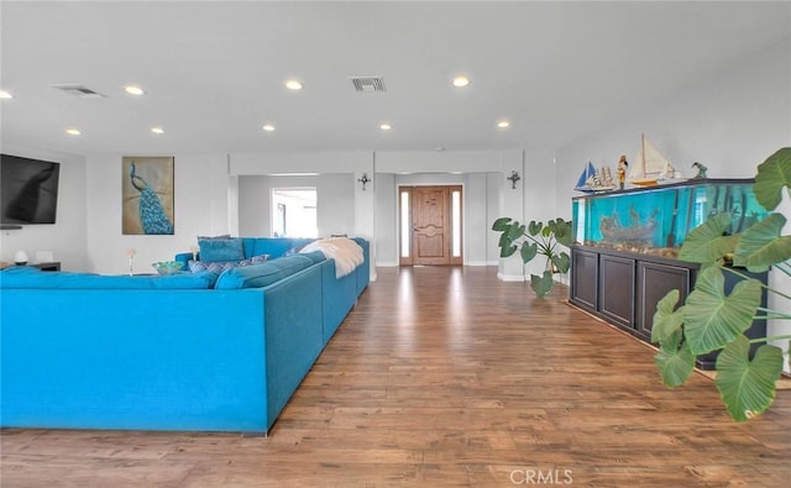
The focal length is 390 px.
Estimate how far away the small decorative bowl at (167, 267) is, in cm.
384.2
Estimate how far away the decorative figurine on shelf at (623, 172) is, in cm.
407.0
